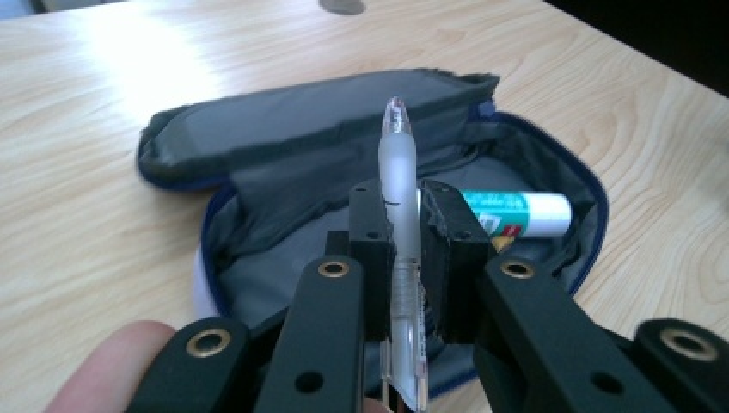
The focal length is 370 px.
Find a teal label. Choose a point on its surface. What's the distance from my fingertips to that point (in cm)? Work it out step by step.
Where the fingertips would meet: pixel (398, 228), depth ≈ 11.2 cm
Teal label: pixel (499, 209), depth ≈ 19.6 cm
Ahead = object depth - fingertip depth = 19.6 - 11.2 = 8.4 cm
Right of the fingertips ≈ 6.2 cm
Down from the fingertips ≈ -0.5 cm
Total distance = √(ahead² + right² + down²) = √(8.4² + 6.2² + (-0.5)²) = 10.5 cm
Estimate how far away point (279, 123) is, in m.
0.20
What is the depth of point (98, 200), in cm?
20.3
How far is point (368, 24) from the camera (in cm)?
36.8
